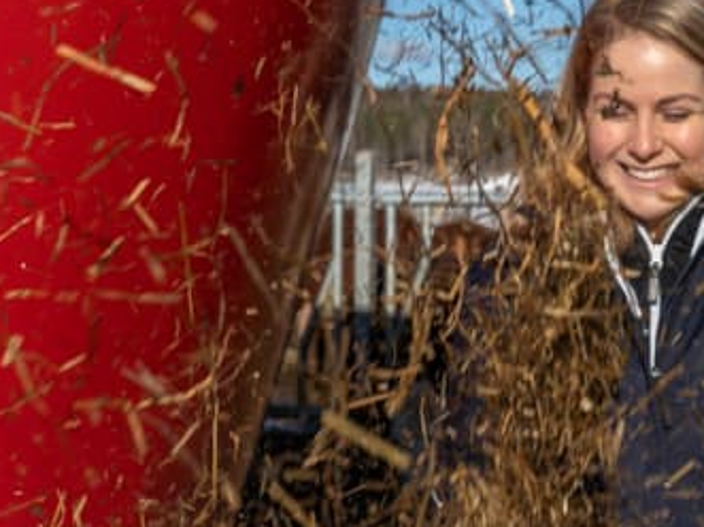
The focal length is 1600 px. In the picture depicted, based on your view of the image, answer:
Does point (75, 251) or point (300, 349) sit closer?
point (75, 251)

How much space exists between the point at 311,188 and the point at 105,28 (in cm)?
40

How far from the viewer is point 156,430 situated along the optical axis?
69.8 inches

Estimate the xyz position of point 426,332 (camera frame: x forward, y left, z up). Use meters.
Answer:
(1.84, -0.09, -0.08)

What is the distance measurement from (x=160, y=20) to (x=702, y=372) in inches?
33.9

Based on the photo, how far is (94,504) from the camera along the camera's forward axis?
1.76 meters

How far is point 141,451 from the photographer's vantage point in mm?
1742

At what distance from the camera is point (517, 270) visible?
1.86 metres

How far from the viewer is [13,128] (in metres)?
1.59

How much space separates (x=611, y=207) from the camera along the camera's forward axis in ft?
6.76

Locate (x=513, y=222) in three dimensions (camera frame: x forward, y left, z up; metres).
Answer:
(1.92, -0.19, 0.05)

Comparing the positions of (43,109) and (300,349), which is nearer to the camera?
(43,109)

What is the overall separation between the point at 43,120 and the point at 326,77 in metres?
0.40

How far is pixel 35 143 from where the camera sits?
5.28 feet

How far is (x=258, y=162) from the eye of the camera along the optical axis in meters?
1.81

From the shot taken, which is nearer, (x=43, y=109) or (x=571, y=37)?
(x=43, y=109)

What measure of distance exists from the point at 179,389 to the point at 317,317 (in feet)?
0.79

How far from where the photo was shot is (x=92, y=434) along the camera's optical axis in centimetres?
173

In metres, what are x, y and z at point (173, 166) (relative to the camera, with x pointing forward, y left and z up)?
(1.71, 0.19, 0.10)

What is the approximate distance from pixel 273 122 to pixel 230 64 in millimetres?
102

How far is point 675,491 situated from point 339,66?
2.16 ft
